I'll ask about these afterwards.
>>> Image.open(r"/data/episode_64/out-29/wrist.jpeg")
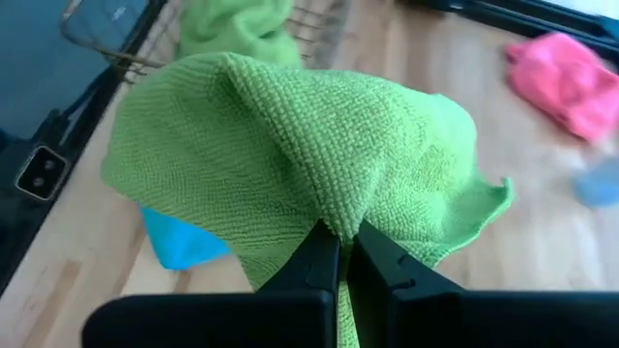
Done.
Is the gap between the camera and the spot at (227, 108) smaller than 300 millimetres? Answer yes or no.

Yes

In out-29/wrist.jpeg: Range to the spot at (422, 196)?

129 millimetres

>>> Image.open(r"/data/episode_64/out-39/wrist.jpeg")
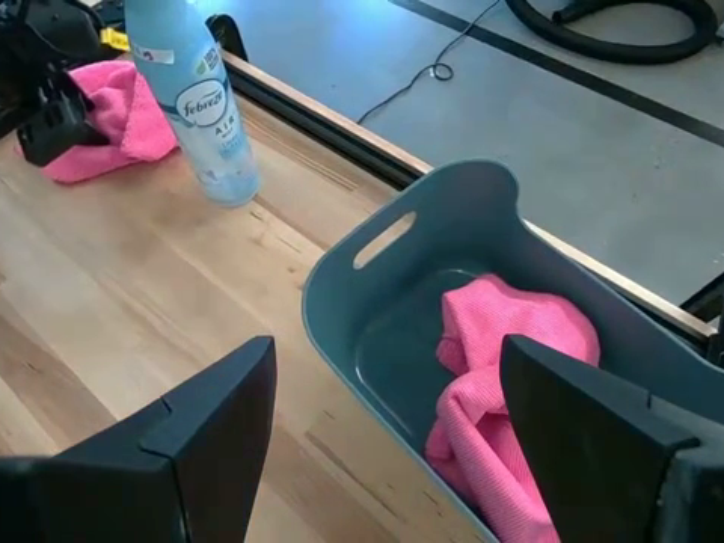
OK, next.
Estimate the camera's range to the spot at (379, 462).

366 millimetres

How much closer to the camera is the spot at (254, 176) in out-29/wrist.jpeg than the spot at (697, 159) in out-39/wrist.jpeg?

1466 millimetres

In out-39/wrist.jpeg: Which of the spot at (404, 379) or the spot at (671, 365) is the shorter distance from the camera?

The spot at (671, 365)

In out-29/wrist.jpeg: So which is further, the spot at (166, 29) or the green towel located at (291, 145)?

The spot at (166, 29)

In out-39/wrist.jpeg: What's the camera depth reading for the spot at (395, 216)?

341 millimetres

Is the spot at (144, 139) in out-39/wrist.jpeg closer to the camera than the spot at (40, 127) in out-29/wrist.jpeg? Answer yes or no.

No

